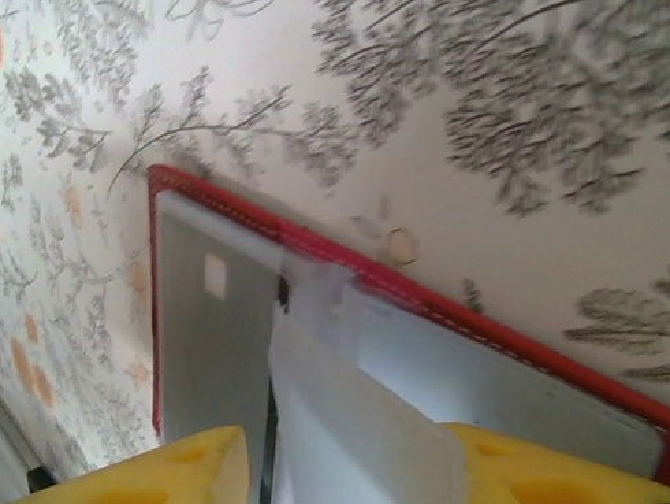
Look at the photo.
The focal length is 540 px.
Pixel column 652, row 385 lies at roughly 81 millimetres from the camera.
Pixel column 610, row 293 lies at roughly 82 millimetres from the camera.
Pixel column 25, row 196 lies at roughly 274 millimetres from the camera.
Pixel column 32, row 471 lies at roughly 382 millimetres from the camera.
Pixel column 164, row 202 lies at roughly 156 millimetres from the camera.
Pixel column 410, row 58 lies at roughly 97 millimetres from the camera.
